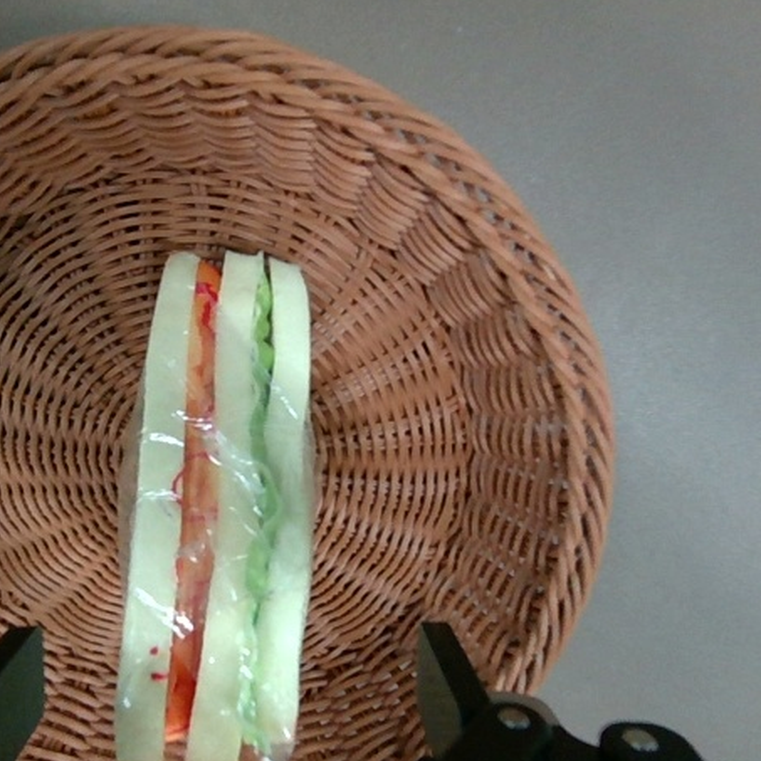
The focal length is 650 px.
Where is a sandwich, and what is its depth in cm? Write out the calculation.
Position in the image: (219, 481)
Edge pixels: (129, 510), (311, 513)
Size in pixels = √((311 − 129)² + (513 − 510)²) = 182 px
Physical size ≈ 5.2 cm
Depth = focal length × physical size ÷ size in pixels = 650 × 5.2 ÷ 182 = 18.6 cm
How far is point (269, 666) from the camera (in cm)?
18.1
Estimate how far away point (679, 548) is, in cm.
28.5
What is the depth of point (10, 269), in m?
0.242
